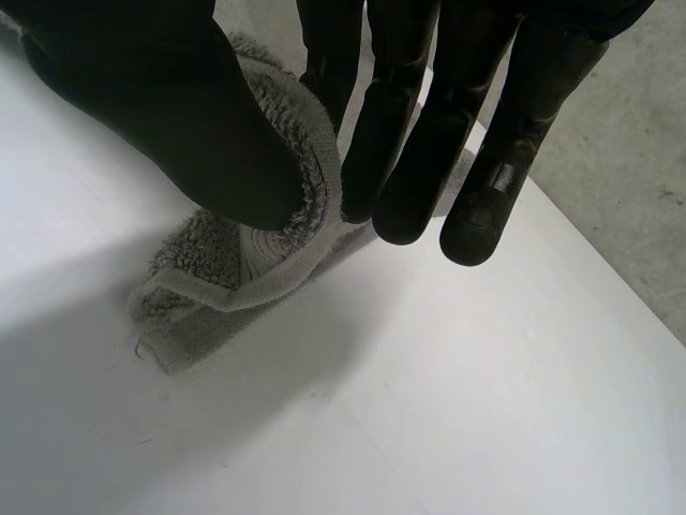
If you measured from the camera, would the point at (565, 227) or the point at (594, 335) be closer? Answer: The point at (594, 335)
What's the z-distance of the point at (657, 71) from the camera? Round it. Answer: 50 centimetres
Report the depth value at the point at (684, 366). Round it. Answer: 54 centimetres
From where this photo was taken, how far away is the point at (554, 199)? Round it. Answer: 61 centimetres
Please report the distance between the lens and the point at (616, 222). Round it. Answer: 57 centimetres
